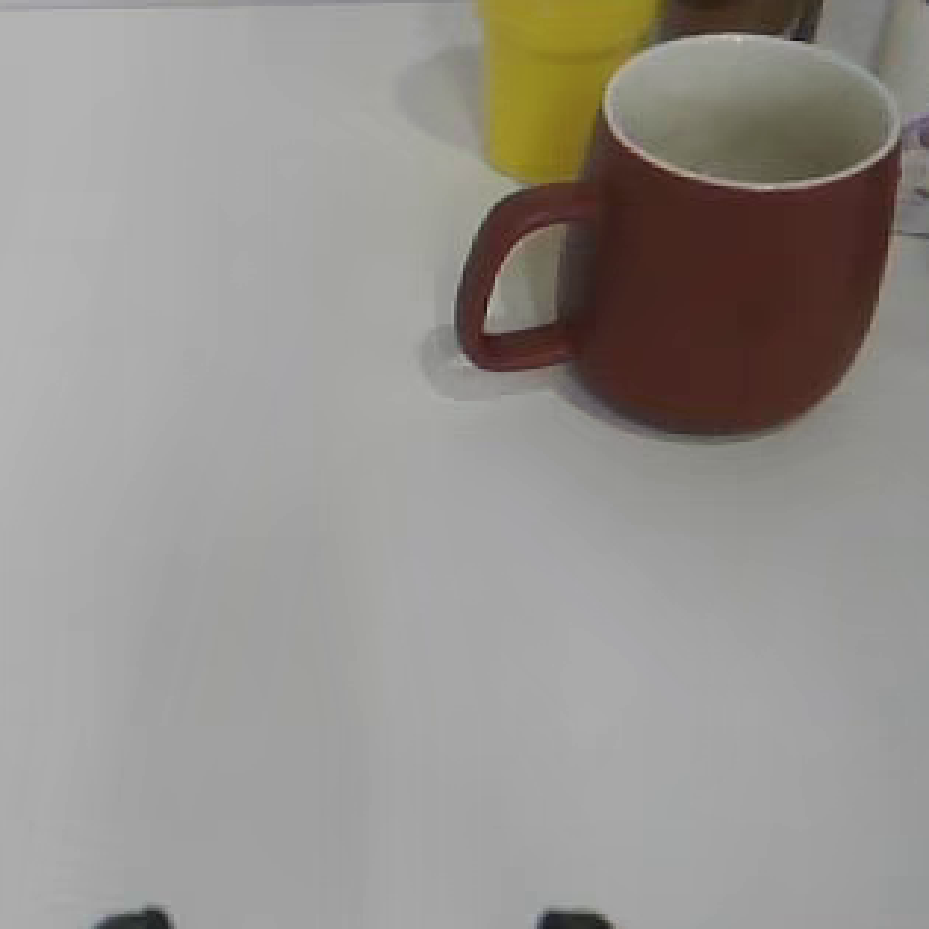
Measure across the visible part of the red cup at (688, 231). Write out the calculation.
Actual size ≈ 11.2 cm
Opposite edges: (628, 412), (753, 37)
Size in pixels = √((753 - 628)² + (412 - 37)²) = 395 px
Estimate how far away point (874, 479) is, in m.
0.406
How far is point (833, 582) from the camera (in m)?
0.381
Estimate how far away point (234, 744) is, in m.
0.352
